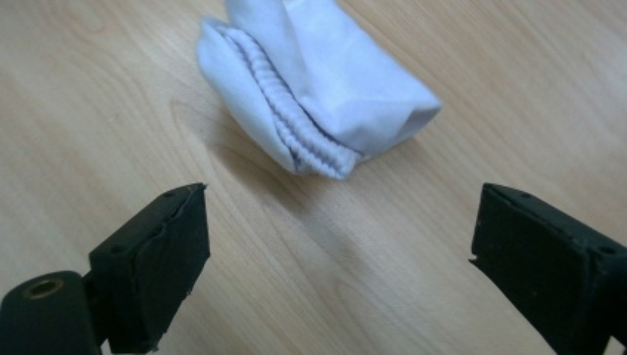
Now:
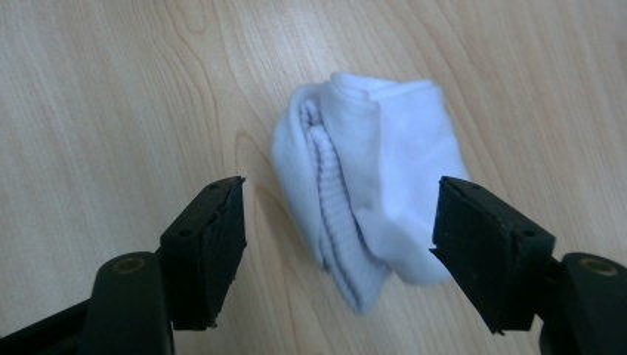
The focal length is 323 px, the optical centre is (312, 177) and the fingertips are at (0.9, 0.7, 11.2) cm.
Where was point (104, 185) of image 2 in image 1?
[46, 196]
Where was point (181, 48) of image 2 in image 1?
[86, 49]
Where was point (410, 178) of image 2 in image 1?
[341, 70]
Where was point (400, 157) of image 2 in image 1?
[322, 51]
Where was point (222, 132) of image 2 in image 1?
[155, 107]
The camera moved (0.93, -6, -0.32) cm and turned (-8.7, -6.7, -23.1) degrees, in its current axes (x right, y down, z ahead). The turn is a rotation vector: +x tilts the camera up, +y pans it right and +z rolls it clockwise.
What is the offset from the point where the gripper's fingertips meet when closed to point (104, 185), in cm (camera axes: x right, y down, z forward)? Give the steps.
Match in image 1: (46, 196)
Lens distortion: small
Corrected for the turn = (46, 196) rotated by (8.7, 6.7, 23.1) degrees = (120, 56)
Parallax in y = 56 - 185 = -129 px
Pixels from centre = 56 - 177 = -121 px
Depth = (focal length × move down - pixels from centre × move ahead) / parallax = (323 × (-6) - (-121) × (-0.32)) / (-129) = (-1938 - 38.72) / (-129) = -1976.72 / (-129) = 15.3 cm
Right of the camera = (x - centre x) × depth / focal length = (104 - 312) × 15.3 / 323 = -9.9 cm
Down from the camera = (y - centre y) × depth / focal length = (185 - 177) × 15.3 / 323 = 0.4 cm
From the fingertips = (right, down, depth) - fingertips = (-9.9, 0.4, 15.3) - (0.9, 0.7, 11.2) = (-10.8, -0.3, 4.1) cm
Between the fingers? no
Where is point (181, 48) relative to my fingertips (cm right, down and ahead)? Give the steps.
Match in image 1: (86, 49)
Lens distortion: small
Corrected for the turn = (86, 49) rotated by (8.7, 6.7, 23.1) degrees = (197, -76)
Parallax in y = -76 - 48 = -124 px
Pixels from centre = -76 - 177 = -253 px
Depth = (focal length × move down - pixels from centre × move ahead) / parallax = (323 × (-6) - (-253) × (-0.32)) / (-124) = (-1938 - 80.96) / (-124) = -2018.96 / (-124) = 16.3 cm
Right of the camera = (x - centre x) × depth / focal length = (181 - 312) × 16.3 / 323 = -6.6 cm
Down from the camera = (y - centre y) × depth / focal length = (48 - 177) × 16.3 / 323 = -6.5 cm
From the fingertips = (right, down, depth) - fingertips = (-6.6, -6.5, 16.3) - (0.9, 0.7, 11.2) = (-7.5, -7.2, 5.1) cm
Between the fingers? no
